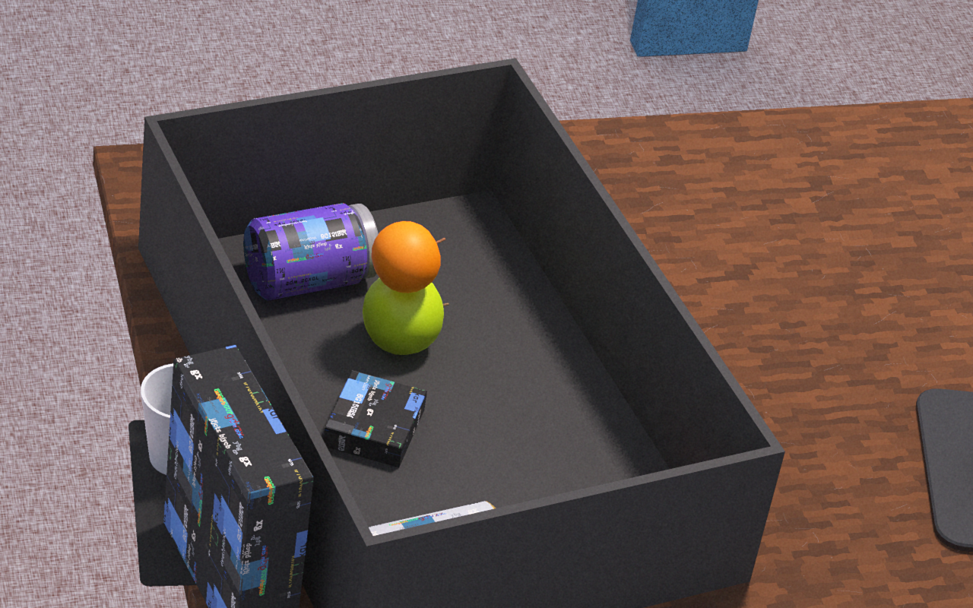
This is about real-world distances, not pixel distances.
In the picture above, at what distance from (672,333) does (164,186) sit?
1.686ft

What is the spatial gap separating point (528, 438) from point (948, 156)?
2.320ft

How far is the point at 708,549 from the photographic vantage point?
8.097ft

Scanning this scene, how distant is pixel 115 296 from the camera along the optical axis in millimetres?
4091

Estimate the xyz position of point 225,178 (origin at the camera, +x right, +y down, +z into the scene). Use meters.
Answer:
(-0.263, -0.127, 2.747)

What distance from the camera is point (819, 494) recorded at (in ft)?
8.617

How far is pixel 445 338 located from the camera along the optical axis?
2.725 meters

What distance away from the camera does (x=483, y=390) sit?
105.32 inches

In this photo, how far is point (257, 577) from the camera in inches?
91.52

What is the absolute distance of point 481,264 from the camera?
2.817 metres

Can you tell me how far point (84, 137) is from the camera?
4368mm

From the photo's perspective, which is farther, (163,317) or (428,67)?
(428,67)

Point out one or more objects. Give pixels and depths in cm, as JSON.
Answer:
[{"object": "jar", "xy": [309, 250], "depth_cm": 269.4}]

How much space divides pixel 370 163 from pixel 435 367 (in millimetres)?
252

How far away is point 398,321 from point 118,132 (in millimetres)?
1839

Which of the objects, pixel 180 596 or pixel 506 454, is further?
pixel 180 596

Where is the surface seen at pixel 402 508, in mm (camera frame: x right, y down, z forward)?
(-78, 190, 2541)

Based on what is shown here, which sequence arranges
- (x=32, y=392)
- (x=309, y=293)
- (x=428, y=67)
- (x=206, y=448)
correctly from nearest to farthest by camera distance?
(x=206, y=448) → (x=309, y=293) → (x=32, y=392) → (x=428, y=67)
